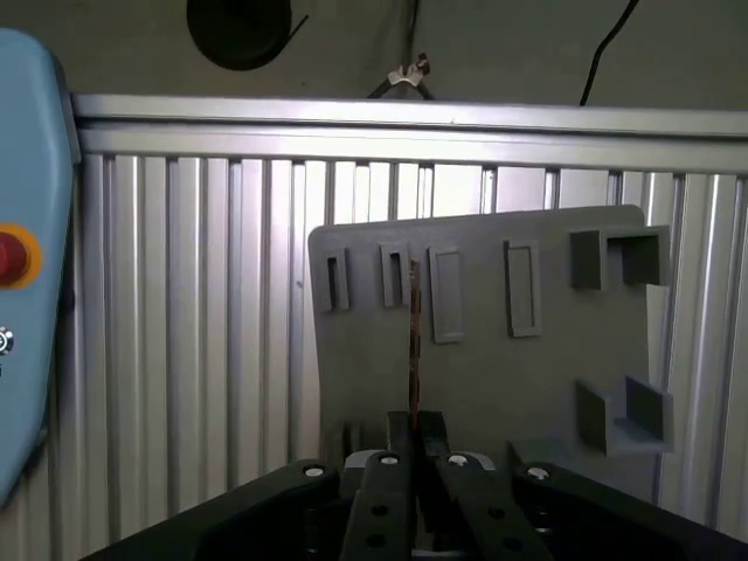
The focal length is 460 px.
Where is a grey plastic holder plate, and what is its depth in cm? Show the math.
Pixel: (512, 333)
Endpoints: (318, 350), (645, 328)
Apparent span = √((645 − 318)² + (350 − 328)²) = 328 px
Physical span ≈ 20.5 cm
Depth = focal length × physical span / apparent span = 460 × 20.5 / 328 = 28.8 cm
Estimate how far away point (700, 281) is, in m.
0.291
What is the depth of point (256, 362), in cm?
29.6
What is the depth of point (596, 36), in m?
1.074
